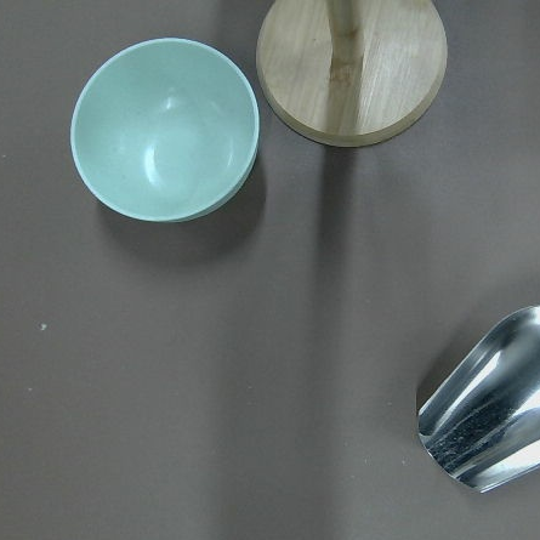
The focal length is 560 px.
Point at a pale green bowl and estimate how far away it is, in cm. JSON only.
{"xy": [166, 129], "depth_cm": 44.2}
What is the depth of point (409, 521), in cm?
40.4
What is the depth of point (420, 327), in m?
0.421
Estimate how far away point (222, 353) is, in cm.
42.8
